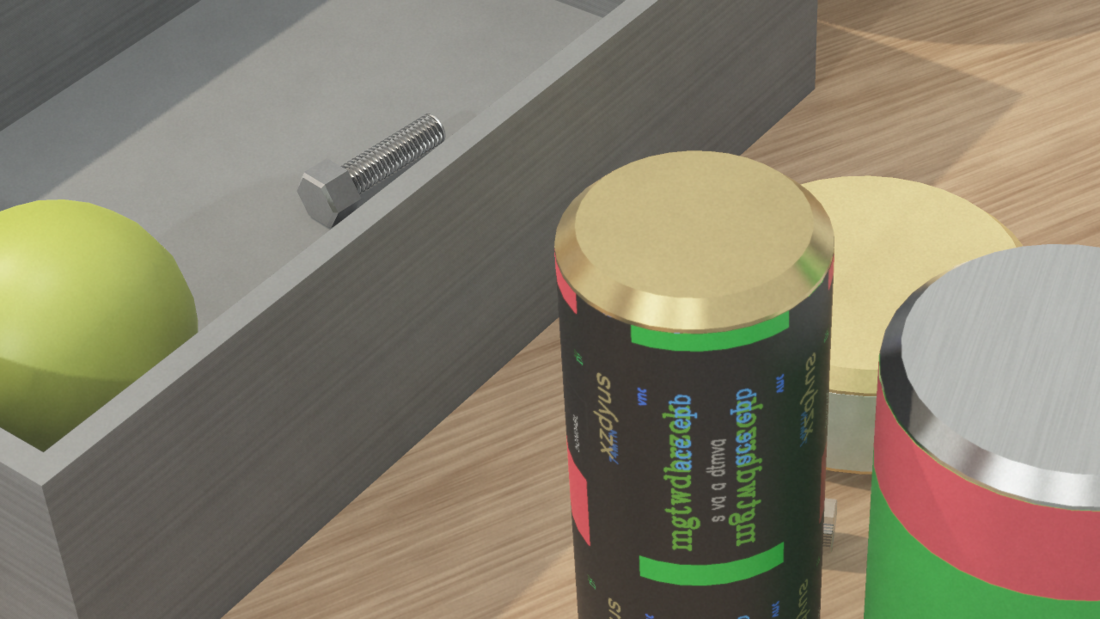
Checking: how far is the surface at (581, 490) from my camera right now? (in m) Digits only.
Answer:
0.452
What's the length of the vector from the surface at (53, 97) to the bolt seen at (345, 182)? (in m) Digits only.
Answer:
0.120
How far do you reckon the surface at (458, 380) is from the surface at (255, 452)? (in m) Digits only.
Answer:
0.077
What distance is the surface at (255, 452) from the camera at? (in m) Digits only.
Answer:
0.519
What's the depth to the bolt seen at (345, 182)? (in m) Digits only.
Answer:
0.635
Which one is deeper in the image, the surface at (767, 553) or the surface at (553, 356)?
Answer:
surface at (553, 356)
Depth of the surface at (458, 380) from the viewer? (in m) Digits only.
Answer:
0.580
